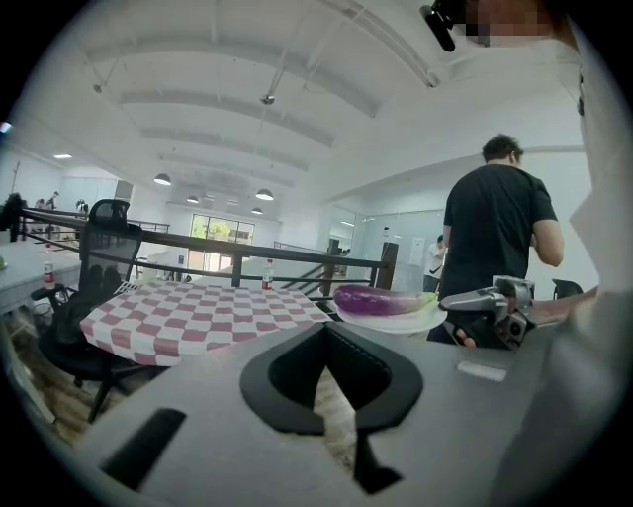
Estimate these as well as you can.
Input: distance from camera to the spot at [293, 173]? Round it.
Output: Approximately 482 centimeters.
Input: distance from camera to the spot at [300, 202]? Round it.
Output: Approximately 476 centimeters.
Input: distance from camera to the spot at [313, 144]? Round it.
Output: Approximately 347 centimeters.
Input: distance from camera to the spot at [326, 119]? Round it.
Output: Approximately 265 centimeters.
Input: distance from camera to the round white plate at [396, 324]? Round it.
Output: Approximately 18 centimeters.
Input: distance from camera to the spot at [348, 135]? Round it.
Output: Approximately 283 centimeters.
